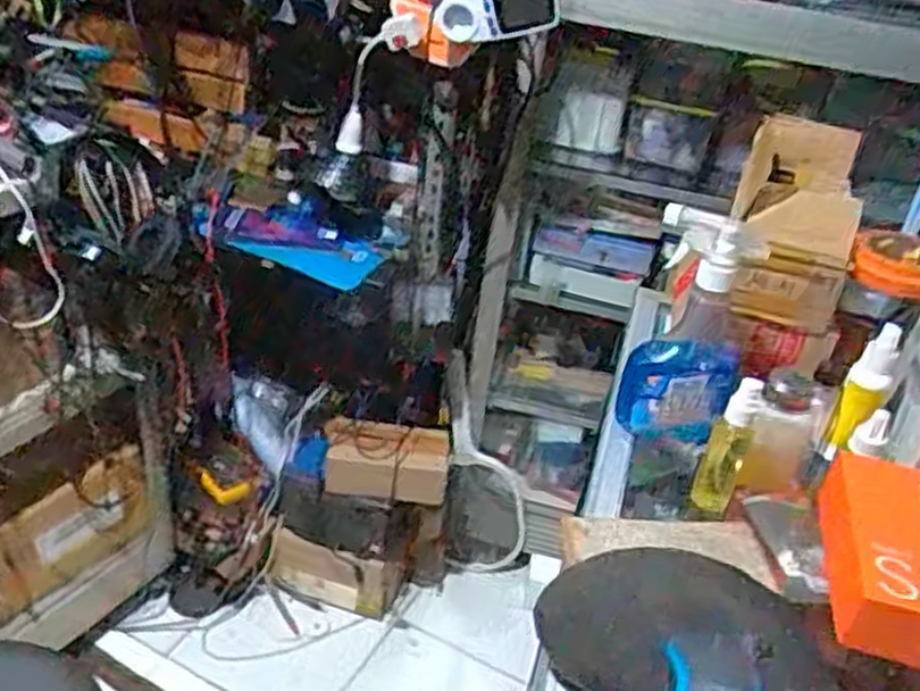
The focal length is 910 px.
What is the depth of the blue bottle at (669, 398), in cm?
81.0
